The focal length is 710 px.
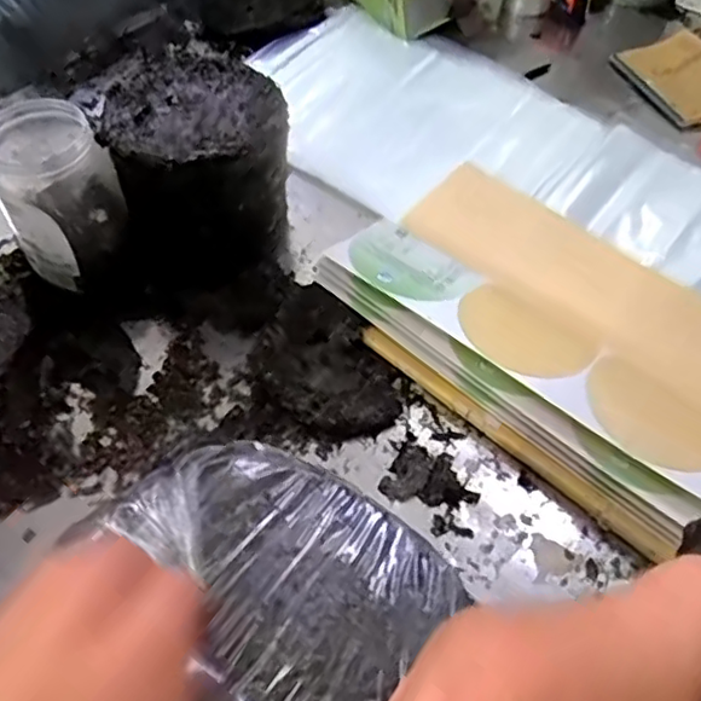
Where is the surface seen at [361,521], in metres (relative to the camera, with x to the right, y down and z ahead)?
(0.005, 0.074, 0.315)

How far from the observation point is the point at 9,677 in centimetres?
20.2

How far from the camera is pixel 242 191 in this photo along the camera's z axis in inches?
32.02

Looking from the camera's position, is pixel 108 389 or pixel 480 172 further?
pixel 480 172

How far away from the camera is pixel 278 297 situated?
2.897 ft

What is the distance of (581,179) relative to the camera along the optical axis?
3.481 ft

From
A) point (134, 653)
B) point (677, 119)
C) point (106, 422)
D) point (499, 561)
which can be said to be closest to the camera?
point (134, 653)

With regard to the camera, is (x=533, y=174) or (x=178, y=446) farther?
(x=533, y=174)

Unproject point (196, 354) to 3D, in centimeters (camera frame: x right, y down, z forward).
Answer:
(-17.9, 0.4, 82.8)

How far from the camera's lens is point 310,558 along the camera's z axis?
0.298 metres

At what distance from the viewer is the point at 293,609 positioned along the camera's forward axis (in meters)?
0.285

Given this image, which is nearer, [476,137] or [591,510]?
[591,510]

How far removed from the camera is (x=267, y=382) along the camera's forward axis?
0.790 meters

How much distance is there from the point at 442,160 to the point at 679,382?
53.9cm

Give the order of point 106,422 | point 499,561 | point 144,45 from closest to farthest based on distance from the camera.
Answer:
point 499,561, point 106,422, point 144,45

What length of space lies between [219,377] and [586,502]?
0.416 metres

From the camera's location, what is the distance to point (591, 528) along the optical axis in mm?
716

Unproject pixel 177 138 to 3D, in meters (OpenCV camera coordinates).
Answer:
(-0.187, -0.229, 0.755)

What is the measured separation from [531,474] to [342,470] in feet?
0.646

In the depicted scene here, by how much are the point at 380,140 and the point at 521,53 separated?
0.341 meters

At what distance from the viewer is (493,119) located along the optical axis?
1090 millimetres

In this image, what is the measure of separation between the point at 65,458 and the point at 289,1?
915 mm

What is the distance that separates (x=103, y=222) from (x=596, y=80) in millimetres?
875
